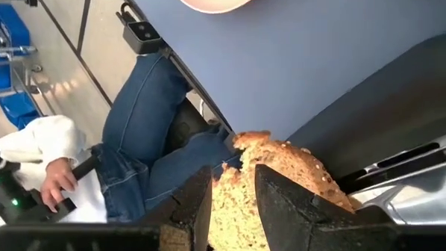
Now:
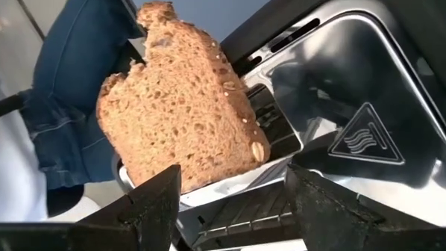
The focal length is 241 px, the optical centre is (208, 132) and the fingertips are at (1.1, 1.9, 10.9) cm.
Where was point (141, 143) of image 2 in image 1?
[237, 242]
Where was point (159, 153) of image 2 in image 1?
out of view
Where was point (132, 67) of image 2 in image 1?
[226, 171]
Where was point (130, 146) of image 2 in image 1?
[224, 241]
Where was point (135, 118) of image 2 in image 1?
[230, 218]
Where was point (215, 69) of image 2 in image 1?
[323, 192]
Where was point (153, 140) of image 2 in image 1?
[251, 242]
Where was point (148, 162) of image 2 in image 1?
out of view
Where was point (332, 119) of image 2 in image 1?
out of view
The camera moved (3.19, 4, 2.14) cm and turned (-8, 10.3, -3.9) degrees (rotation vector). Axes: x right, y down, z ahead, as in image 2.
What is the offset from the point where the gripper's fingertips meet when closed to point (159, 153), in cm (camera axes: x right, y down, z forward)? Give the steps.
Same point in image 1: out of view, so can't triangulate
Estimated depth ≈ 14.2 cm
Right of the camera = (x − centre x) × depth ÷ focal length = (159 − 208) × 14.2 ÷ 241 = -2.9 cm
Down from the camera = (y − centre y) × depth ÷ focal length = (153 − 132) × 14.2 ÷ 241 = 1.2 cm
Offset = (right, down, depth) − fingertips = (-2.9, 1.2, 14.2) − (1.1, 1.9, 10.9) = (-4.0, -0.7, 3.3) cm
Would the fingertips close on that exact spot? no
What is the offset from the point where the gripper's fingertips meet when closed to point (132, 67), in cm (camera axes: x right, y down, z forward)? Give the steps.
Same point in image 1: (226, 171)
Lens distortion: small
Without the rotation = (226, 171) rotated by (8, -10.3, 3.9) degrees = (181, 137)
Parallax in y = 137 − 67 = 70 px
Pixels from centre = 137 − 132 = 5 px
Depth = (focal length × move down − pixels from centre × move ahead) ÷ parallax = (241 × 4 − 5 × 2.14) ÷ 70 = (964 − 10.7) ÷ 70 = 953.3 ÷ 70 = 13.6 cm
Right of the camera = (x − centre x) × depth ÷ focal length = (132 − 208) × 13.6 ÷ 241 = -4.3 cm
Down from the camera = (y − centre y) × depth ÷ focal length = (67 − 132) × 13.6 ÷ 241 = -3.7 cm
Offset = (right, down, depth) − fingertips = (-4.3, -3.7, 13.6) − (1.1, 1.9, 10.9) = (-5.4, -5.6, 2.7) cm
Would the fingertips close on that exact spot? no
